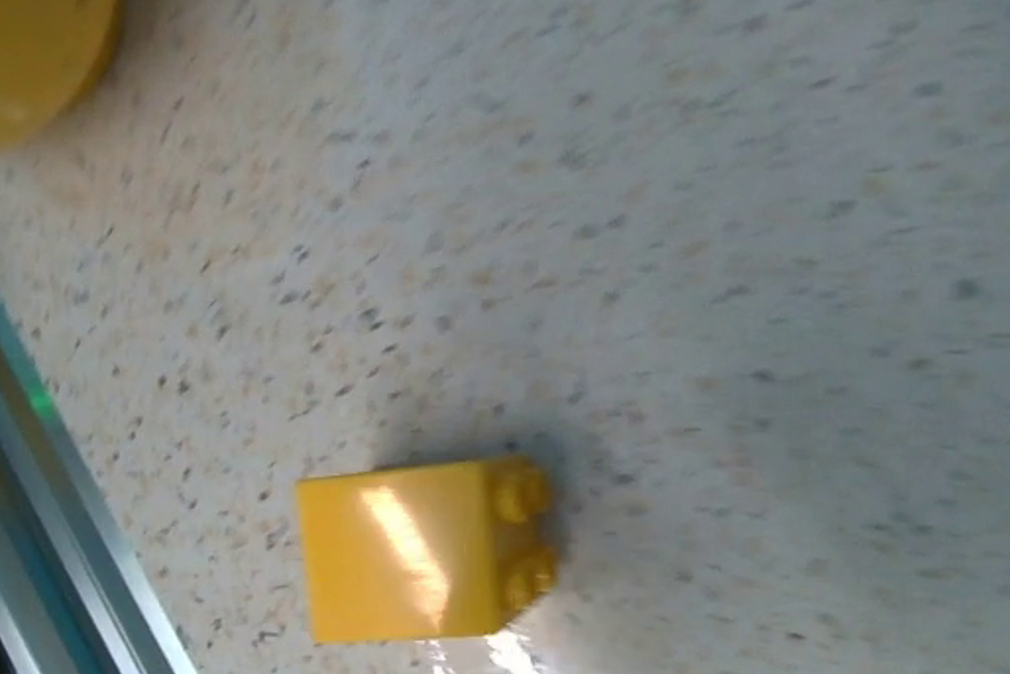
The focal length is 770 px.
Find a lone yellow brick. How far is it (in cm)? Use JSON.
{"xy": [421, 547], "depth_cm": 14.0}
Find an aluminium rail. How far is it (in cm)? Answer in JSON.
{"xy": [18, 561], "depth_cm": 20.7}
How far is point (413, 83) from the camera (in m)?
0.172
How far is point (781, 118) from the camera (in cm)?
15.2
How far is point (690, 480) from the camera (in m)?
0.159
